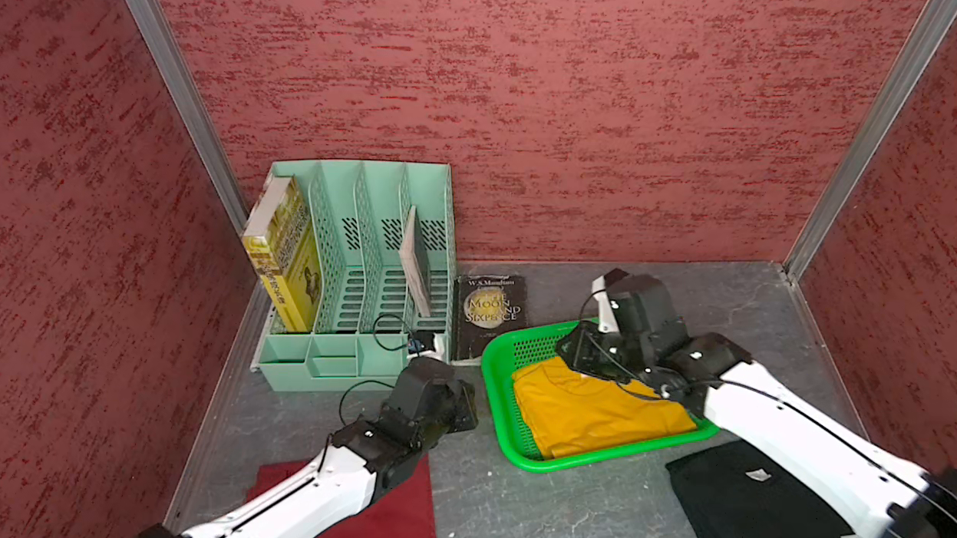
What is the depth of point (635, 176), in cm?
109.0
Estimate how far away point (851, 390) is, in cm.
108.2
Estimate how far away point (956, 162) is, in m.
0.833
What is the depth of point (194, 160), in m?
1.011
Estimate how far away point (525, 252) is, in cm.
125.0
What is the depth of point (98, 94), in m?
0.763
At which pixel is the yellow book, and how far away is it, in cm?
(280, 246), 94.8 cm
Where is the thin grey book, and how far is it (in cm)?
(413, 251), 100.0 cm
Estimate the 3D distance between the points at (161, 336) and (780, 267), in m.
1.248
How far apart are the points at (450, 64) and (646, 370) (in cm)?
61.7
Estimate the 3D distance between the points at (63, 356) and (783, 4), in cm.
112.4
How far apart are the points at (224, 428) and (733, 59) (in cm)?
107.9
